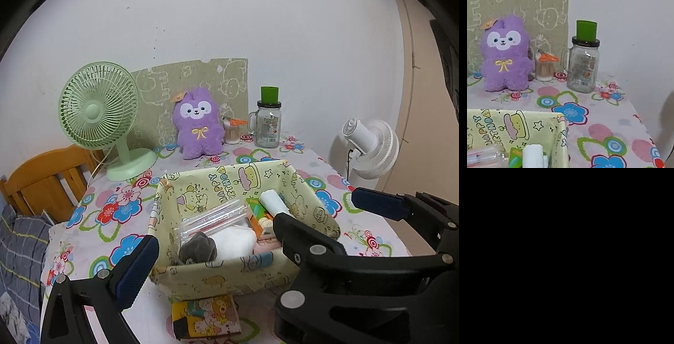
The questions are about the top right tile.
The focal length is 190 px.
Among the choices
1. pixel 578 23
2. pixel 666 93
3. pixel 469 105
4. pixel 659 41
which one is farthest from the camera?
pixel 666 93

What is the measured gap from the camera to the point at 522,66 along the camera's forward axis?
19.37 inches

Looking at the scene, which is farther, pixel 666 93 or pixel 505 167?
pixel 666 93

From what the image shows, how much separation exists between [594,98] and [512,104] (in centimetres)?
21.1

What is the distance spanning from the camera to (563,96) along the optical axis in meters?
0.496

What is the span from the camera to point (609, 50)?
639 millimetres

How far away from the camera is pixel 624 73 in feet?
2.244

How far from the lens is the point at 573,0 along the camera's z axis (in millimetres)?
557

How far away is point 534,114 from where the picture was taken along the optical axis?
0.247m

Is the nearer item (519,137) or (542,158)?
(542,158)

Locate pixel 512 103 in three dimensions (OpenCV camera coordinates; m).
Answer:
(-0.138, 0.045, 0.444)

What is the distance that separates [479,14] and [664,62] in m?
0.657

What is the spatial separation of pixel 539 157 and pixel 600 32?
0.486m

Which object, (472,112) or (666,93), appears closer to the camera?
(472,112)

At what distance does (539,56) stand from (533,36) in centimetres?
8.3

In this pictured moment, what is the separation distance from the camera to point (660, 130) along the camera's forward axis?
834mm

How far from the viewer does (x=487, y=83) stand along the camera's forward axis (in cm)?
47.5

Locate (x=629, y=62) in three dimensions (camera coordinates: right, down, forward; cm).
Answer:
(21.4, -8.3, 66.8)

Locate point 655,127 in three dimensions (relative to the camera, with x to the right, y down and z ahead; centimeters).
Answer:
(40.4, 17.0, 81.9)

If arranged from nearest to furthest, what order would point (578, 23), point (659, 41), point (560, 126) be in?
point (560, 126) → point (578, 23) → point (659, 41)

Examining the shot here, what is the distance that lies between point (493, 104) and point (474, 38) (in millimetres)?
262

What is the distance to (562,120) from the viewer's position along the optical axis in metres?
0.241

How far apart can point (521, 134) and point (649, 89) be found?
61.1 cm
